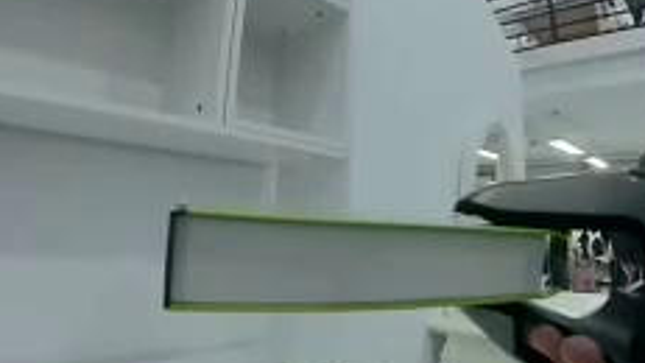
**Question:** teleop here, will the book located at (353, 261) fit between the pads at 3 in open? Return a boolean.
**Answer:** true

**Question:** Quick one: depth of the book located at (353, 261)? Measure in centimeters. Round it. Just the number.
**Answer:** 14

